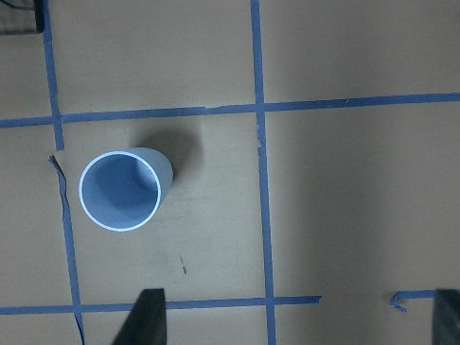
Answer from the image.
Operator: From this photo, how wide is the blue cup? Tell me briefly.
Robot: 0.088 meters, roughly.
